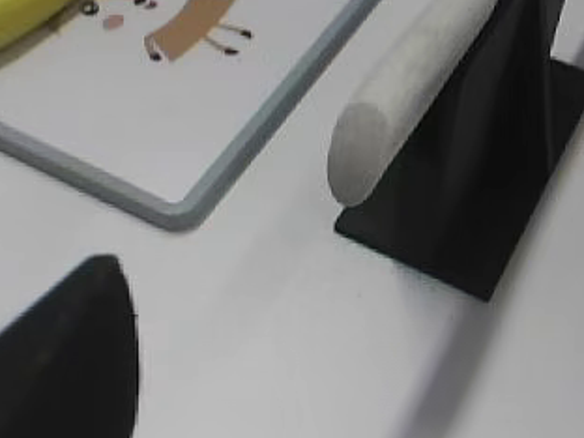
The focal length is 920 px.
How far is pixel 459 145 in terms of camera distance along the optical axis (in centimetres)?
35.2

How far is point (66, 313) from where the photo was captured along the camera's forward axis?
103 mm

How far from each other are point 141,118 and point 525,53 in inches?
7.46

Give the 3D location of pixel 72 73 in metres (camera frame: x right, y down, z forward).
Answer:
(-0.111, -0.074, 0.477)

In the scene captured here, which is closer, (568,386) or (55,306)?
(55,306)

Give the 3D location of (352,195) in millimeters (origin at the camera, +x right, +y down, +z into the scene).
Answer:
(18, -7, 267)

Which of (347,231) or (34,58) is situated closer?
(347,231)

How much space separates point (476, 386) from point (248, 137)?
0.528 ft

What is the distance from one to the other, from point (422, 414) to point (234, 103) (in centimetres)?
18.3

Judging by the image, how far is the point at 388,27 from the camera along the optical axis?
1.658ft

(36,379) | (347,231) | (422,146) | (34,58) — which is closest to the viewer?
(36,379)

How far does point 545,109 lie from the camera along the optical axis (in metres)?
0.409

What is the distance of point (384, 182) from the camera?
0.432 meters

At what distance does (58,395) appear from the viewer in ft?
0.319

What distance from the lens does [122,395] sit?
4.61 inches

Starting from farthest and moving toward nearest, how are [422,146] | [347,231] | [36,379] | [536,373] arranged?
[347,231] → [536,373] → [422,146] → [36,379]

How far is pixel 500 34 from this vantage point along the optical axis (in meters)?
0.336

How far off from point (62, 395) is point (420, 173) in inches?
10.69

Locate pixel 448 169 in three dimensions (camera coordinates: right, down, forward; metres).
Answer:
(0.061, -0.019, 0.354)

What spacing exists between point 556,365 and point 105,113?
244 mm

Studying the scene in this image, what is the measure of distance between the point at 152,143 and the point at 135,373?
0.333m

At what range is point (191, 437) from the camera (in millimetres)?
368

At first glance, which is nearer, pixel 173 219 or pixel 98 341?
pixel 98 341
